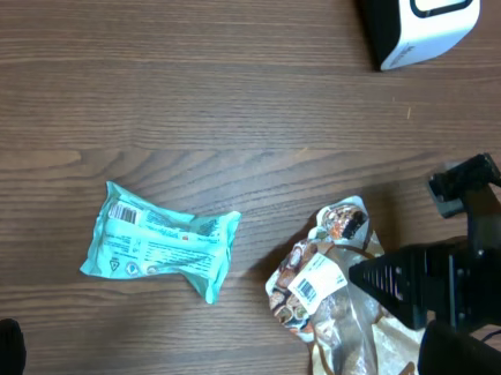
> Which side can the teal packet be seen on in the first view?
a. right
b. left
b.
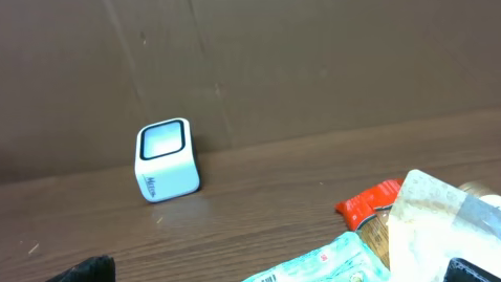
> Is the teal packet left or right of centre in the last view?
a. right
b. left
a.
